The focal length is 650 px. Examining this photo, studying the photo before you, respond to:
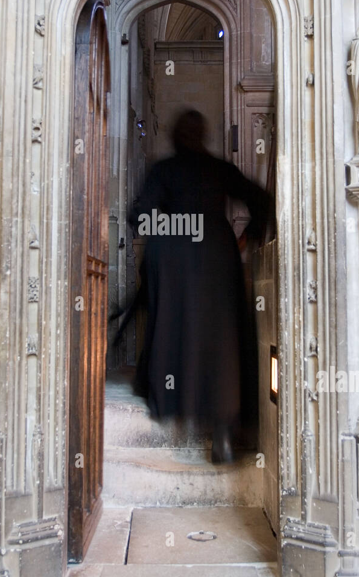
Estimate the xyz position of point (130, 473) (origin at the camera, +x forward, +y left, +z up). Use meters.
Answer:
(5.05, 0.38, -1.40)

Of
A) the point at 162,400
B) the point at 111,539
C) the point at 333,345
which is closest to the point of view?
the point at 333,345

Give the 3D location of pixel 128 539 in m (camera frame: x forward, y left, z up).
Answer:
(4.41, 0.34, -1.65)

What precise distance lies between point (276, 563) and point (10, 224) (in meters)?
2.50

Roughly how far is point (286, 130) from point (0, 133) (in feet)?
5.27

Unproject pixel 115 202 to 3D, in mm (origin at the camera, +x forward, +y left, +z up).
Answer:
(7588, 746, 1008)

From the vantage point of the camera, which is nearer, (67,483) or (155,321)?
(67,483)

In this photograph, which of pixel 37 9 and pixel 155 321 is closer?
pixel 37 9

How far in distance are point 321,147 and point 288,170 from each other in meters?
0.22

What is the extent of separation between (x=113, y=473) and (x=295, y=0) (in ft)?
11.6

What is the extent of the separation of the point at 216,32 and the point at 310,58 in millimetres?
12431

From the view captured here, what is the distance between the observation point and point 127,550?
166 inches

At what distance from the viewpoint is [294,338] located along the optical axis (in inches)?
144

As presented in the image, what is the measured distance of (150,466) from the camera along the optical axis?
5065mm

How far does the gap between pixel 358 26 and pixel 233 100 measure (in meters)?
3.98

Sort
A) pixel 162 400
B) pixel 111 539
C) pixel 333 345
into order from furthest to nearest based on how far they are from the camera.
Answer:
1. pixel 162 400
2. pixel 111 539
3. pixel 333 345

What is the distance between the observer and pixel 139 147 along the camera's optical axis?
974 centimetres

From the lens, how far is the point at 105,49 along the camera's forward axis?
196 inches

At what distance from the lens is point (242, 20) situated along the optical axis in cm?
750

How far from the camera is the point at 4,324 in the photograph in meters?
3.54

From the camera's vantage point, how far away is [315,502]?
3.57 m

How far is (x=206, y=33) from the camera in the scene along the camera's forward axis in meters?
15.5
